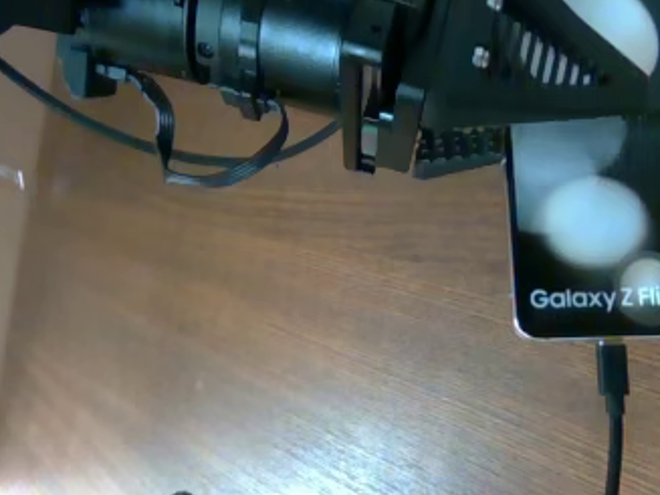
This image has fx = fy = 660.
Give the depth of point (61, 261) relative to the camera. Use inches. approximately 29.6 in
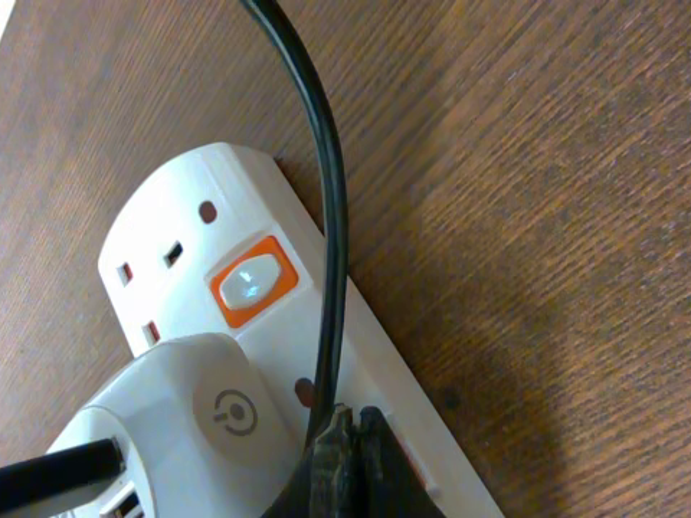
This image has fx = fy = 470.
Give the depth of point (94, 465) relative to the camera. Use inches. approximately 3.2 in
